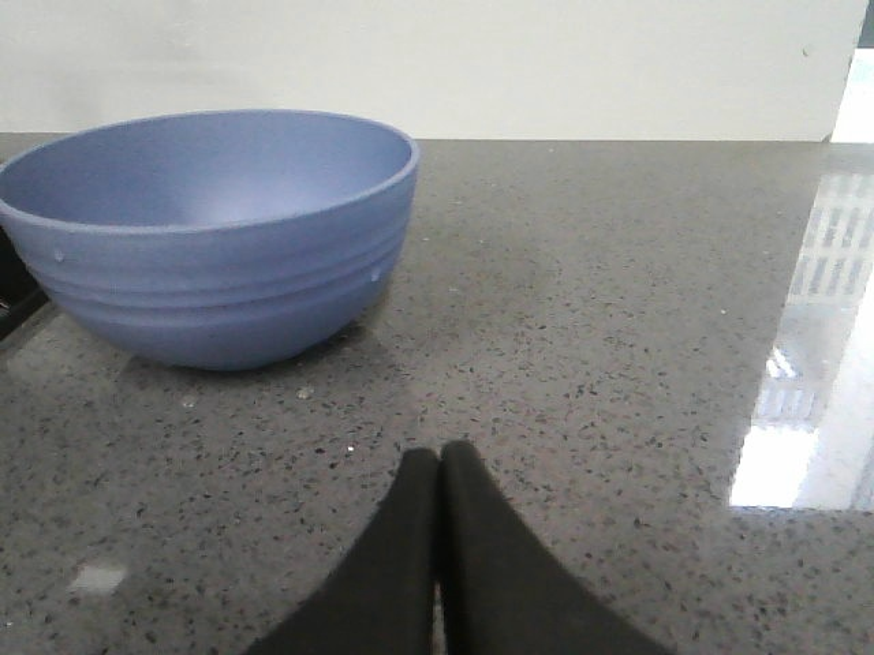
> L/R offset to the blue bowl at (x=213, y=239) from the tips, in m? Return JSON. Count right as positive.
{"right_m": -0.063}
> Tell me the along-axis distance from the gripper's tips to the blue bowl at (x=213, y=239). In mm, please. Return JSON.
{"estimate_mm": 85}
